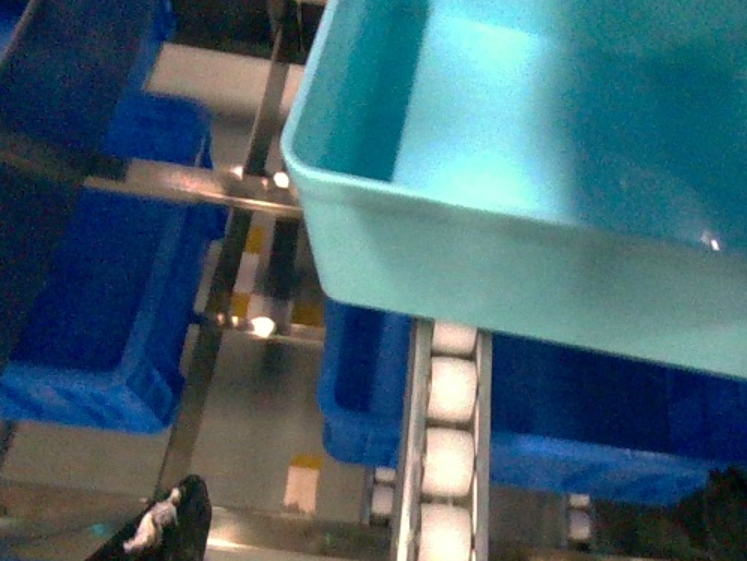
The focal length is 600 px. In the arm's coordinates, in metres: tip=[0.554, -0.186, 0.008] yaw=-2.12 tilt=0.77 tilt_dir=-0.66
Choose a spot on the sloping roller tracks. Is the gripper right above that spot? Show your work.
Sloping roller tracks: at (446, 489)
Spot straight below the gripper: (391, 497)
Error right in the picture ~ 0.025 m
Error up in the picture ~ 0.003 m
Picture right, in the arm's axes = (cos(yaw), sin(yaw)) = (cos(-2.12), sin(-2.12)) = (-0.522, -0.853)
Picture up, in the arm's axes = (-sin(yaw), cos(yaw)) = (0.853, -0.522)
Move = error right * picture right + error up * picture up = 0.025 * (-0.522, -0.853) + 0.003 * (0.853, -0.522) = (-0.010, -0.023) m
New position = tip + move = (0.554, -0.186) + (-0.010, -0.023) = (0.544, -0.209) m
Length of the move = sqrt((-0.010)**2 + (-0.023)**2) = 0.025 m
Lined up (within 0.02 m)? 0.025 >= 0.02, so no
